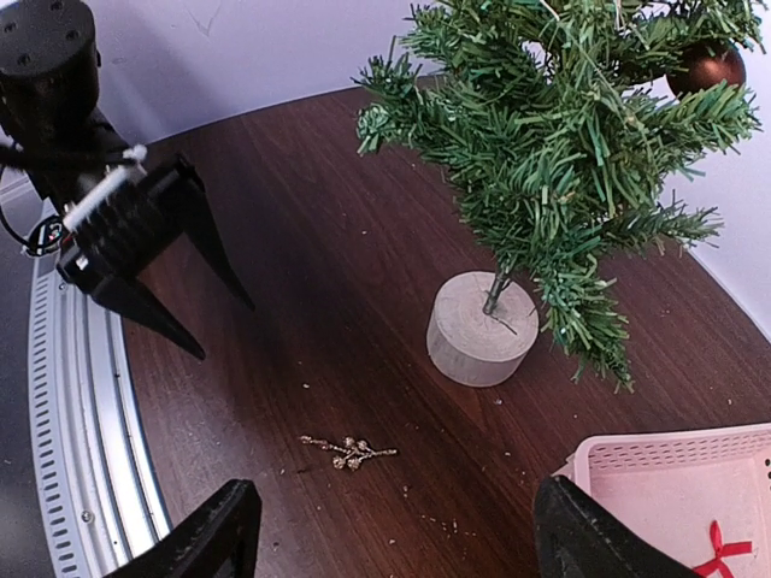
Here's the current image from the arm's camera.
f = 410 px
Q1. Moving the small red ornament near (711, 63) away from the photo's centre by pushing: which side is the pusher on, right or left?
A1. left

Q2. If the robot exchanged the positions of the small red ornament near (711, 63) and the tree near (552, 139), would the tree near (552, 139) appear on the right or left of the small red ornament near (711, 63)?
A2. right

